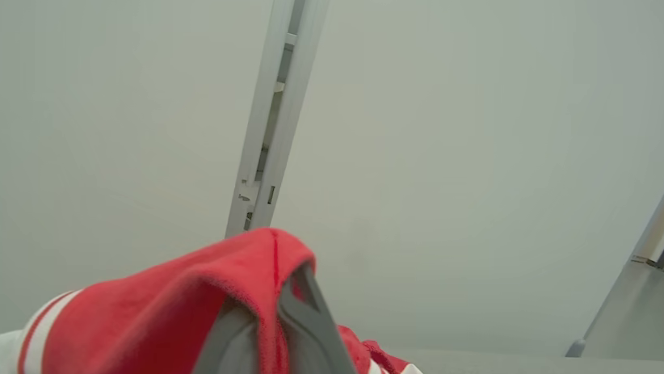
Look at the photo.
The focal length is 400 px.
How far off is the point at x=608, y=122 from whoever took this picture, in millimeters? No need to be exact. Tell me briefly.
Estimated at 944 mm.
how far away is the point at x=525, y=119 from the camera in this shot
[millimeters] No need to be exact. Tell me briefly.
I'd estimate 877 mm.
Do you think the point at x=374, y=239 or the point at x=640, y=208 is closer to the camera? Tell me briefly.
Should be the point at x=374, y=239.
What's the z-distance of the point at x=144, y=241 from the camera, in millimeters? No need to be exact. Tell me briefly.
About 692 mm from the camera.
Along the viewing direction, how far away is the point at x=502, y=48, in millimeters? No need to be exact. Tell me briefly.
819 mm, roughly.
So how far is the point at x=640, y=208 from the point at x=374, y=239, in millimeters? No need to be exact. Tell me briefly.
roughly 667 mm
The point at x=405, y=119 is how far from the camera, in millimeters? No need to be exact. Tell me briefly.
Roughly 798 mm from the viewpoint.
